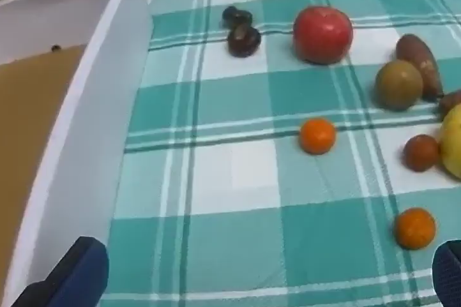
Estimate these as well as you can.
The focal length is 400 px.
Which way must the camera pan, right or left, for the red apple to arrive at the middle of the frame?

Right

If the column index for the red apple were accidentally copied from the green-brown round fruit at (399, 82), would it be too small or too large, with columns numbered left to right?

Too large

Would a person facing the camera need to reach to their left to get the green-brown round fruit at (399, 82)?

Yes

